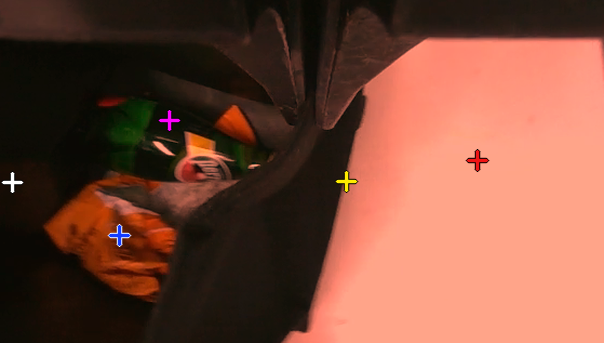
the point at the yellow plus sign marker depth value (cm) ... 40.0
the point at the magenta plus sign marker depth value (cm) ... 43.3
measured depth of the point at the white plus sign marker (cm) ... 36.0
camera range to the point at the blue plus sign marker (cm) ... 40.9
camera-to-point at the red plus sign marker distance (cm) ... 37.6
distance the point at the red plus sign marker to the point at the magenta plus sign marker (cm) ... 27.2
